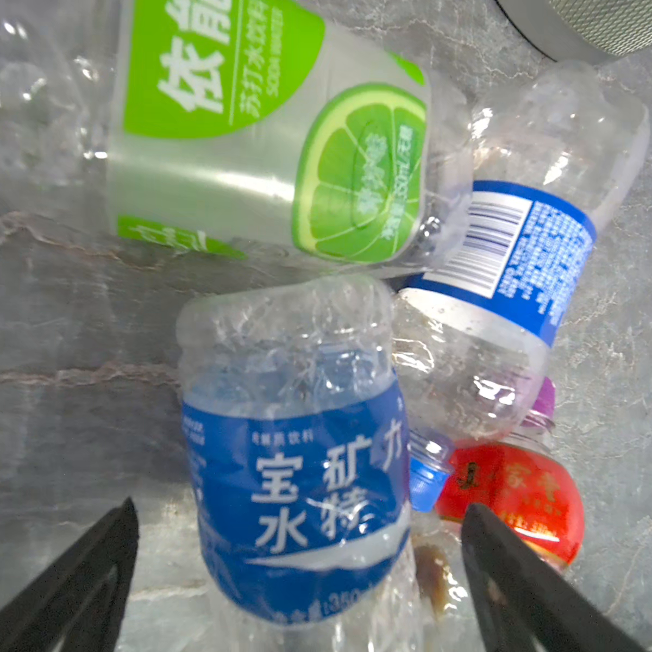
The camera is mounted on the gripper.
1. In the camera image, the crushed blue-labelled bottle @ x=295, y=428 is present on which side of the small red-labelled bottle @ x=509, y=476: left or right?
left
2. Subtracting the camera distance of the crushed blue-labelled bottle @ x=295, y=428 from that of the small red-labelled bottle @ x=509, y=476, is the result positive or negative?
positive
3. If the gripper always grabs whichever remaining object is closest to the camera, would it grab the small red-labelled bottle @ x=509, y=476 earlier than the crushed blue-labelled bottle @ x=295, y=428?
no
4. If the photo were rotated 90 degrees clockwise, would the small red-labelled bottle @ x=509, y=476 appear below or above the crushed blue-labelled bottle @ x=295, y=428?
below
